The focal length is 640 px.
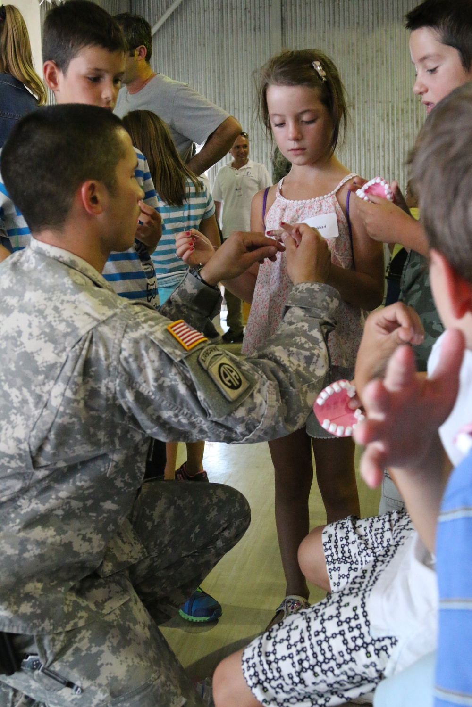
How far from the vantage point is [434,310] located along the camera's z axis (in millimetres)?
1454

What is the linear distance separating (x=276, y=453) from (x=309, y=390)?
578mm

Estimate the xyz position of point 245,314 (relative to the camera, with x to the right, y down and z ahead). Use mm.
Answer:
(100, -427, 6969)

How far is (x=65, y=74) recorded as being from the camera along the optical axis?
5.84ft

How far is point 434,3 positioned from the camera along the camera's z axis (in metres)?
1.48

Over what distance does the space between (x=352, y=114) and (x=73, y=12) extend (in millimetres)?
7584

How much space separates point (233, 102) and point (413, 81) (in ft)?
7.92

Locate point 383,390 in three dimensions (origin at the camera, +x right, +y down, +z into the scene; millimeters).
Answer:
(131, 33, 572)

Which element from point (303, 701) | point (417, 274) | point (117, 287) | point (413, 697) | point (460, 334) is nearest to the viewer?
point (460, 334)

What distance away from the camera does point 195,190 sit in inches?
102

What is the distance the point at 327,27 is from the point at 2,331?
8.67 m

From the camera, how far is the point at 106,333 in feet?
3.74

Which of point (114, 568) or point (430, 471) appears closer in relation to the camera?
point (430, 471)

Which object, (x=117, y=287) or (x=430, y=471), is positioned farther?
(x=117, y=287)

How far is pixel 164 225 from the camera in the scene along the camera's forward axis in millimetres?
2580

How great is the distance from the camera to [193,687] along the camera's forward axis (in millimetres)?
1315

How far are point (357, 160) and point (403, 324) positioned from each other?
27.4ft

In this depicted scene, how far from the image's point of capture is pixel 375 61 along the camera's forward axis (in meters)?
8.59

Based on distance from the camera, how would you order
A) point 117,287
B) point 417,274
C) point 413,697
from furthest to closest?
1. point 117,287
2. point 417,274
3. point 413,697

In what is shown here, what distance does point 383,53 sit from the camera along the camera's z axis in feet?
28.0

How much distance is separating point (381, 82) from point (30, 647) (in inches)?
350

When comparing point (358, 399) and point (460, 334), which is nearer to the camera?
point (460, 334)

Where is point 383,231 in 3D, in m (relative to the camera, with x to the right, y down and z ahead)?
(0.34, -0.28, 1.47)
